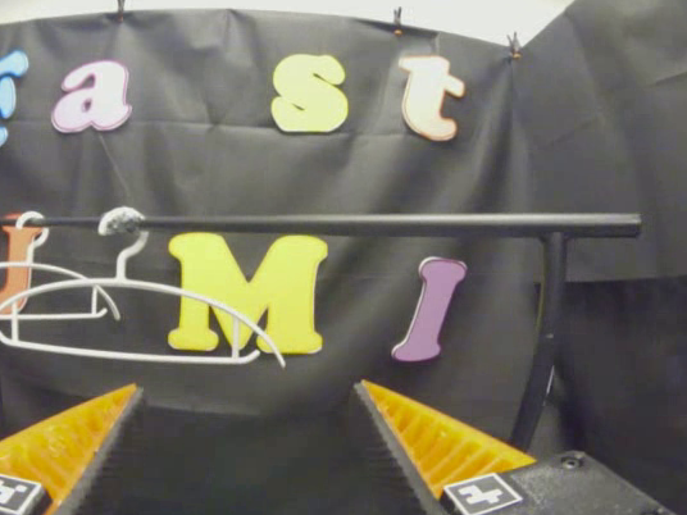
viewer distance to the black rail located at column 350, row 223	0.33 metres
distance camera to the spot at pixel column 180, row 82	0.89 metres
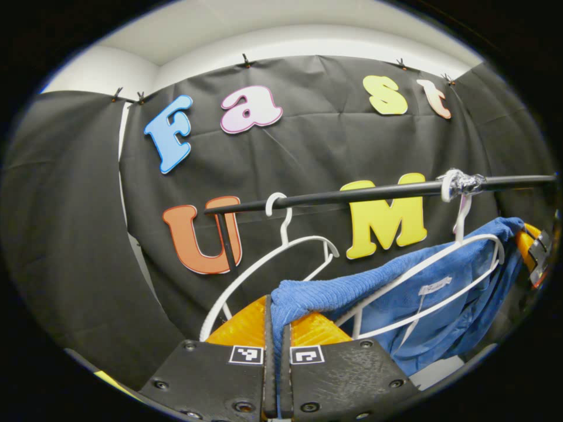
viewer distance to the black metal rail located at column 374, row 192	0.19 metres
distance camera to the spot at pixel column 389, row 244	0.54 metres
